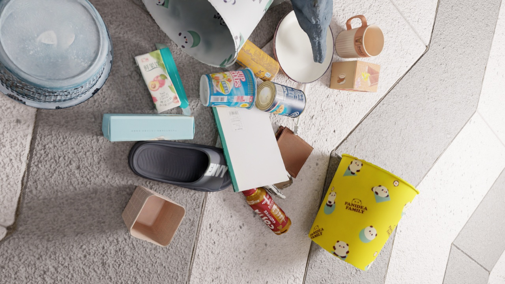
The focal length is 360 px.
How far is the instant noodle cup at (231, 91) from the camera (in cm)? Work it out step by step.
Endpoints: (199, 88), (256, 88)
Real span ≈ 13.0 cm
Apparent span = 256 - 199 = 57 px
Distance = focal length · real span / apparent span = 360 · 13.0 / 57 = 82.1 cm
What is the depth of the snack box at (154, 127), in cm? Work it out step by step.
Endpoints: (101, 128), (194, 128)
Real span ≈ 19.4 cm
Apparent span = 194 - 101 = 93 px
Distance = focal length · real span / apparent span = 360 · 19.4 / 93 = 75.1 cm
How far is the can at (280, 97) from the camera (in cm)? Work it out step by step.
Endpoints: (256, 93), (305, 105)
Real span ≈ 12.5 cm
Apparent span = √((305 - 256)² + (105 - 93)²) = 50 px
Distance = focal length · real span / apparent span = 360 · 12.5 / 50 = 90.0 cm
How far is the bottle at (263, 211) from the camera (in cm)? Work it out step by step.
Endpoints: (250, 189), (285, 232)
Real span ≈ 14.5 cm
Apparent span = √((285 - 250)² + (232 - 189)²) = 55 px
Distance = focal length · real span / apparent span = 360 · 14.5 / 55 = 94.9 cm
